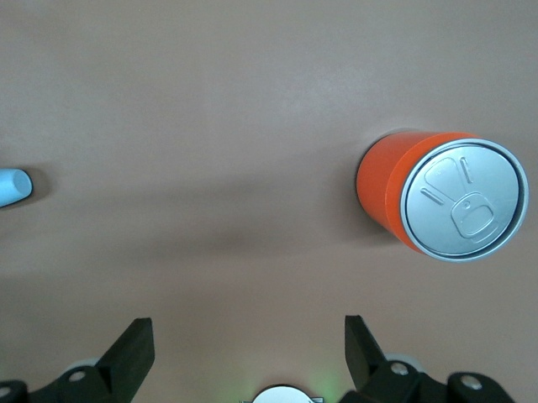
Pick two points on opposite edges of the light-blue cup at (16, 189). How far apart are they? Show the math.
Physical span ≈ 5.6 cm
Opposite edges: (16, 169), (16, 201)
Apparent span = 201 - 169 = 32 px
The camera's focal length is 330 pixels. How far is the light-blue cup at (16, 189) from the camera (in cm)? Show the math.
Distance from the camera = focal length · physical span / apparent span = 330 · 5.6 / 32 = 57.7 cm
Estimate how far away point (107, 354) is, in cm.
11.8
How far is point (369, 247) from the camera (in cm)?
63.2
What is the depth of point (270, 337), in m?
0.68
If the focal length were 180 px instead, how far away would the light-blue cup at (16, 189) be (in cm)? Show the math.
Distance from the camera = focal length · physical span / apparent span = 180 · 5.6 / 32 = 31.5 cm
